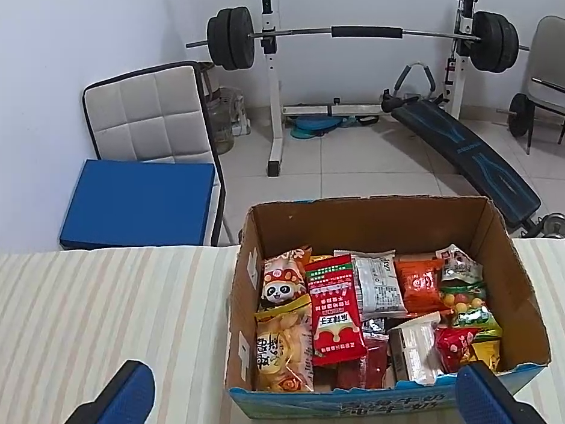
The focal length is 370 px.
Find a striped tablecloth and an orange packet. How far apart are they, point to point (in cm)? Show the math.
Striped tablecloth: at (71, 316), depth ≈ 50.4 cm
Orange packet: at (417, 282), depth ≈ 44.1 cm
Difference across the image ≈ 51.4 cm
Depth difference = 50.4 − 44.1 = 6.3 cm
Straight-line distance = √(difference across the image² + depth difference²) = √(51.4² + 6.3²) = 51.8 cm
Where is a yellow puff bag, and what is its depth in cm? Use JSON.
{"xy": [278, 352], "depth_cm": 38.9}
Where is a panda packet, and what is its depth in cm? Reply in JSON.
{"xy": [278, 288], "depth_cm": 45.6}
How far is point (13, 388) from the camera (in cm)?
41.9
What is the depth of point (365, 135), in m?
2.011
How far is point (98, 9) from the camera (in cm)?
88.4
